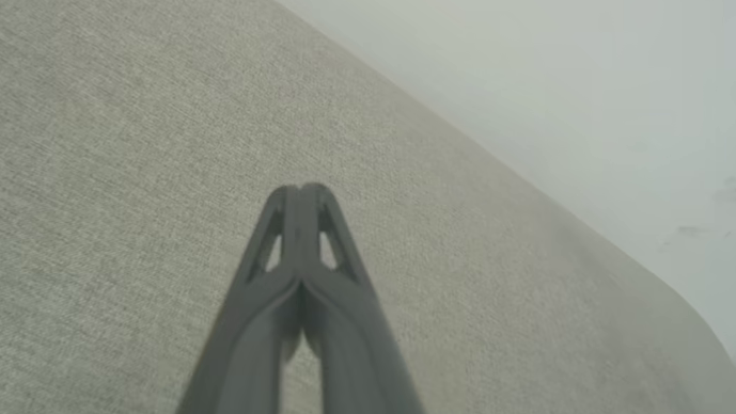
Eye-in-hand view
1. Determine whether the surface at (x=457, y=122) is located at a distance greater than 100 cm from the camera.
no
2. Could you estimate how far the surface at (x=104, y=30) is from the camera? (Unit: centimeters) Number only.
25.6
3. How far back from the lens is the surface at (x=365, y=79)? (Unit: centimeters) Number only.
42.8
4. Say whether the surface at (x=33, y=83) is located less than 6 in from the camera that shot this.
no
